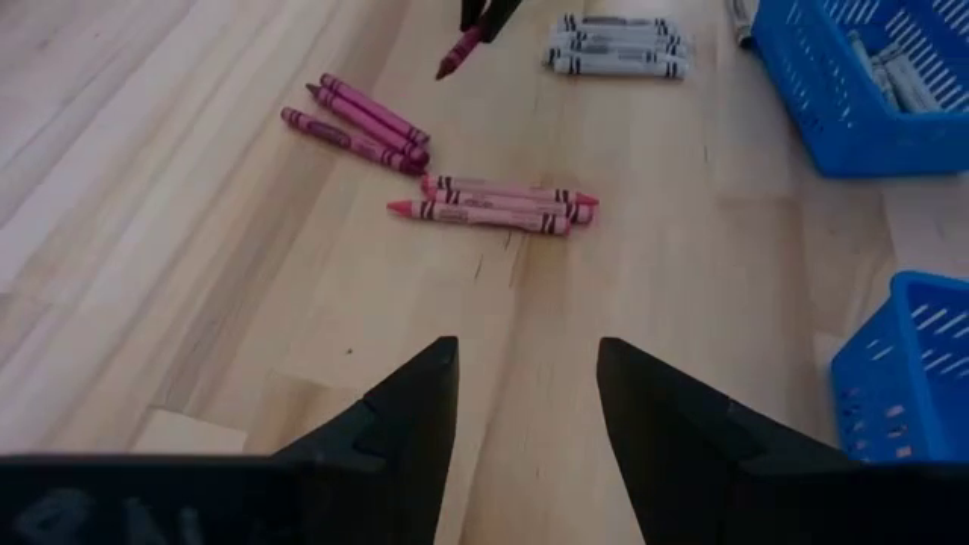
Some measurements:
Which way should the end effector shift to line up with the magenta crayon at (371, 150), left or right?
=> left
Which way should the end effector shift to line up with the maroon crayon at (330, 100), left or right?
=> left
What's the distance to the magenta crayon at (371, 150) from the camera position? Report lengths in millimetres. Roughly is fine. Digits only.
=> 263
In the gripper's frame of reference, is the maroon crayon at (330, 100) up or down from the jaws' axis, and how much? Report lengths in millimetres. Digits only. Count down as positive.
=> -55
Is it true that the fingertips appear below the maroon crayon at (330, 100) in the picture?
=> yes
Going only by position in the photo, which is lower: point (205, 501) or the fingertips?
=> point (205, 501)
